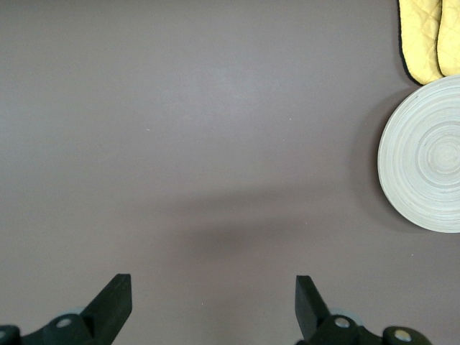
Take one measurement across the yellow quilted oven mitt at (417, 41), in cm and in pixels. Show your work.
Physical size ≈ 6.9 cm
Edge pixels: (399, 42), (436, 41)
Apparent size = √((436 - 399)² + (42 - 41)²) = 37 px
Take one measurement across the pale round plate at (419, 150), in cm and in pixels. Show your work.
Physical size ≈ 26.6 cm
Edge pixels: (419, 89), (419, 225)
Apparent size = 225 - 89 = 136 px
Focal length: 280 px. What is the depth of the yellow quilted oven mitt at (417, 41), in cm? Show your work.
Distance from the camera = focal length · physical size / apparent size = 280 · 6.9 / 37 = 52.2 cm
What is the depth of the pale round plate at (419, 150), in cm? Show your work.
Distance from the camera = focal length · physical size / apparent size = 280 · 26.6 / 136 = 54.8 cm
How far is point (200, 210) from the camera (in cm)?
57.2
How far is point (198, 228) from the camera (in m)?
0.58
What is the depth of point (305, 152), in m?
0.55
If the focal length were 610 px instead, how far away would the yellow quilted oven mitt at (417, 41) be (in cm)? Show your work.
Distance from the camera = focal length · physical size / apparent size = 610 · 6.9 / 37 = 113.8 cm
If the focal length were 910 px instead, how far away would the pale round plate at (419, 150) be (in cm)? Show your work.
Distance from the camera = focal length · physical size / apparent size = 910 · 26.6 / 136 = 178.0 cm
